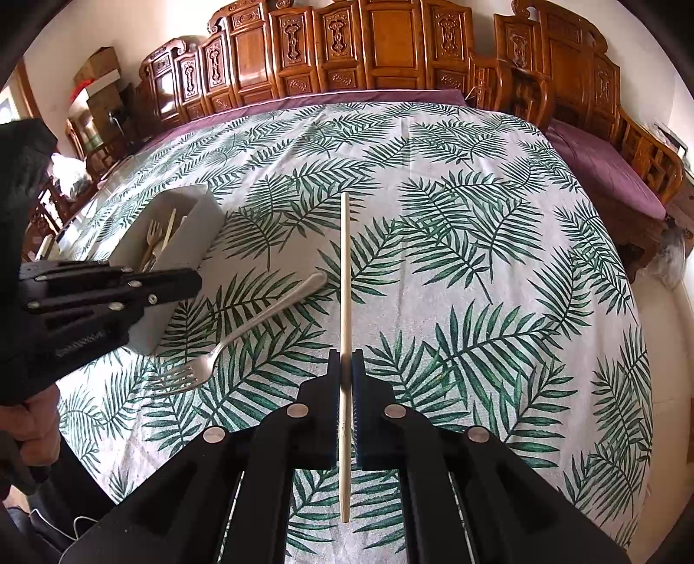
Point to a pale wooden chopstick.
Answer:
(345, 304)

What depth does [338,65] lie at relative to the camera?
0.883 metres

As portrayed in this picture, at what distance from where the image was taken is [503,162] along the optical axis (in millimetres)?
320

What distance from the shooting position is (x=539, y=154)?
0.336m

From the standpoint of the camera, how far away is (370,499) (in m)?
0.136

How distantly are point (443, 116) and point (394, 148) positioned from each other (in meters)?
0.199

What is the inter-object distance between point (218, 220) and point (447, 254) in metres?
0.262

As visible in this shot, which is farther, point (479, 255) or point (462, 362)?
point (479, 255)

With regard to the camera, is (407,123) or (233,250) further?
(407,123)

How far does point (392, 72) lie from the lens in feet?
2.818

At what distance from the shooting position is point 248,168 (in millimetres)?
385

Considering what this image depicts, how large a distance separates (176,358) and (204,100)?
1.620 meters

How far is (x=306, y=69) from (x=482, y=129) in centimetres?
100.5

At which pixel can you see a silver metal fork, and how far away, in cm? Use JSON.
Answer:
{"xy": [243, 328], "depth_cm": 21.7}

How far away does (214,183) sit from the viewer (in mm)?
378

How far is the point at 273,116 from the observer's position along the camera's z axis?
21.10 inches

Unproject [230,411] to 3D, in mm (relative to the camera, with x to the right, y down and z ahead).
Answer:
(-90, 93, 180)

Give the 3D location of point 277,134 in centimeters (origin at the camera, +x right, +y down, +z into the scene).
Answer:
(-13.5, -31.5, 45.3)

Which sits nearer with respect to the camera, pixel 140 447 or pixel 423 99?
pixel 140 447
